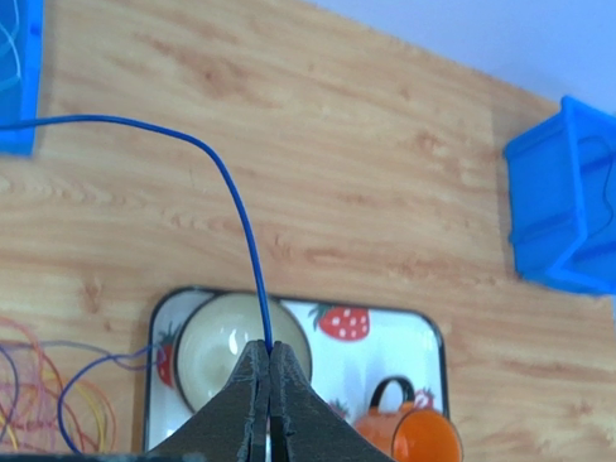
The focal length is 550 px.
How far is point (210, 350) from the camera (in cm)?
51.6
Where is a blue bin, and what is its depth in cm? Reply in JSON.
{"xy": [577, 183], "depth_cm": 69.2}
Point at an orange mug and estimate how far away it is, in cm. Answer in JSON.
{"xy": [412, 433], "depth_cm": 55.5}
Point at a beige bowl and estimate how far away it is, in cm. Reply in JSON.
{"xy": [221, 326], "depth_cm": 51.0}
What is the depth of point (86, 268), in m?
0.50
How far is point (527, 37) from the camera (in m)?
0.76
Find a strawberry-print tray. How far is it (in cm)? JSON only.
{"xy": [375, 343], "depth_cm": 62.4}
